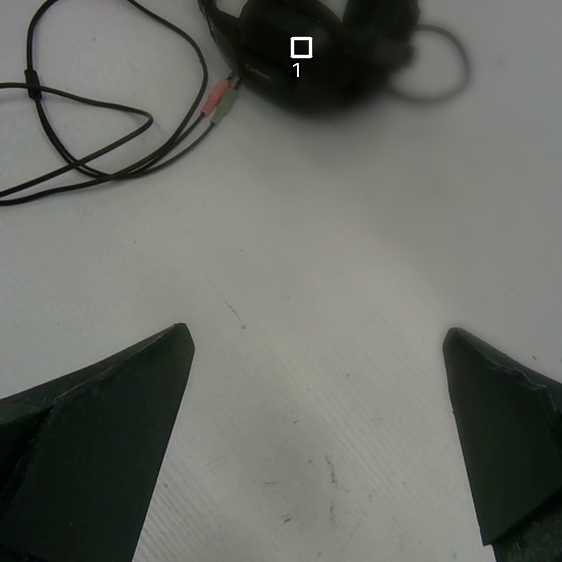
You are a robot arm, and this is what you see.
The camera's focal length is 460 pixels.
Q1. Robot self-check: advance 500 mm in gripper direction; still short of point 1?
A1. no

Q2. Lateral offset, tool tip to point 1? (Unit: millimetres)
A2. left by 17 mm

